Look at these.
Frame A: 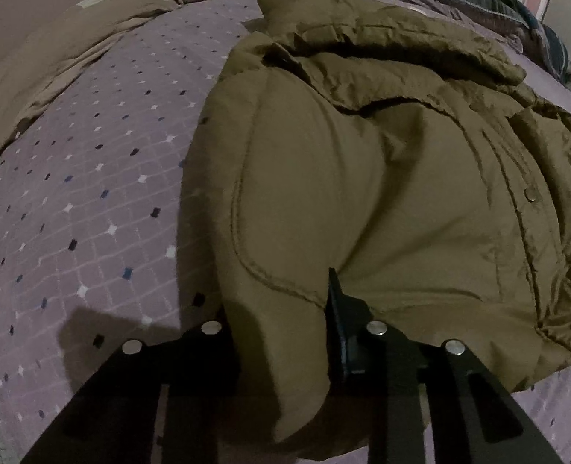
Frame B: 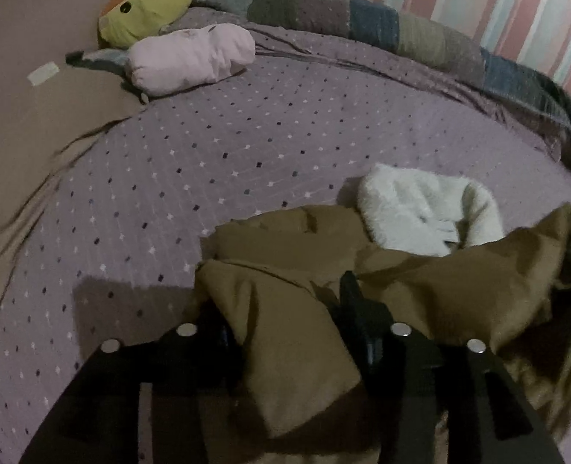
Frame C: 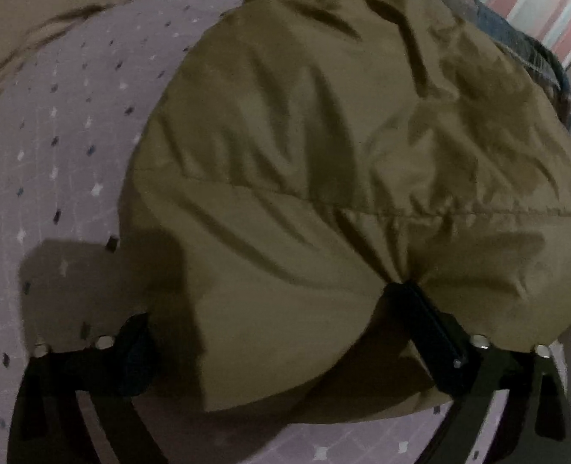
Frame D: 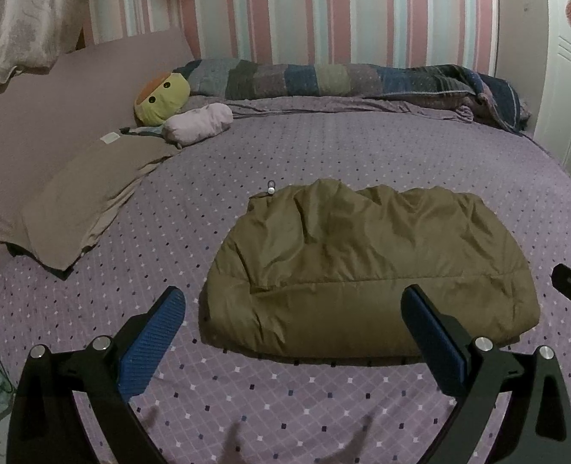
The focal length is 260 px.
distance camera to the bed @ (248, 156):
0.80 meters
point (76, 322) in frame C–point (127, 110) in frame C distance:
0.15 meters
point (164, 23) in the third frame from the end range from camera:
0.51 meters
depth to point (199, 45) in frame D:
1.47 meters
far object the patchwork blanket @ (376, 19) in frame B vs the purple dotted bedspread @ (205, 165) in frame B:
the patchwork blanket
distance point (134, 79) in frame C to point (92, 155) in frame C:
0.09 meters
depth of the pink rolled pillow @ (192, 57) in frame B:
0.41 meters
